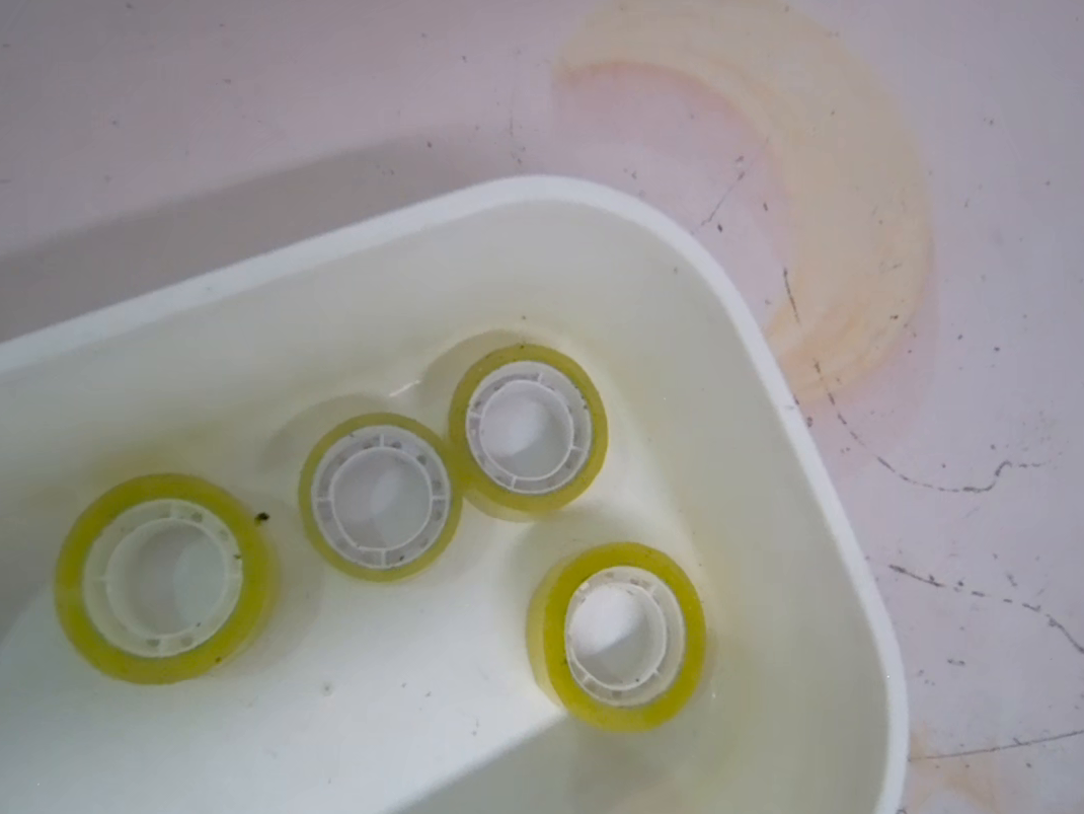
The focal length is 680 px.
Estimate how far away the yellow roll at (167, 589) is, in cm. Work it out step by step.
Physical span ≈ 4.9 cm
Opposite edges: (107, 491), (214, 665)
Span in pixels = √((214 - 107)² + (665 - 491)²) = 204 px
Distance = focal length · physical span / span in pixels = 680 · 4.9 / 204 = 16.3 cm
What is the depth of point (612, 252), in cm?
16.5
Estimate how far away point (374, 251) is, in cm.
14.7
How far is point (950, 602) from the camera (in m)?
0.228
